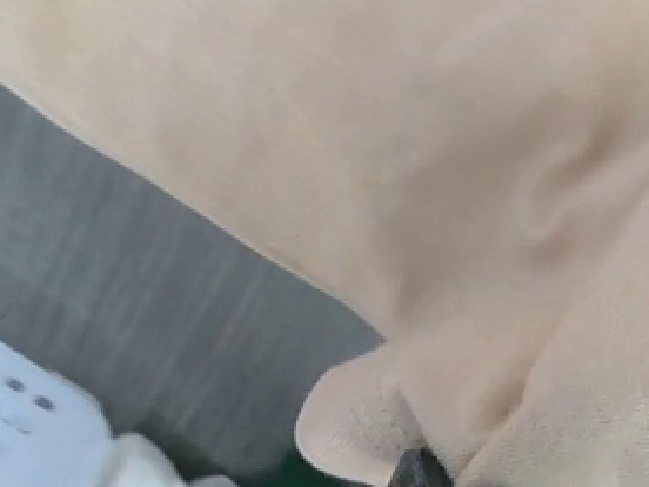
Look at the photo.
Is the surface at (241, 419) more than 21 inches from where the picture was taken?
no
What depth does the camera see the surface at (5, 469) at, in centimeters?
23.4 centimeters
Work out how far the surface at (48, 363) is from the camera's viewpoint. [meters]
0.288 meters
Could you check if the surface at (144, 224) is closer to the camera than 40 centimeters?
yes
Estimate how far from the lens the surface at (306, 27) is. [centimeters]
21.8 centimeters
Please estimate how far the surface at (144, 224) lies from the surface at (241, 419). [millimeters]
62 millimeters
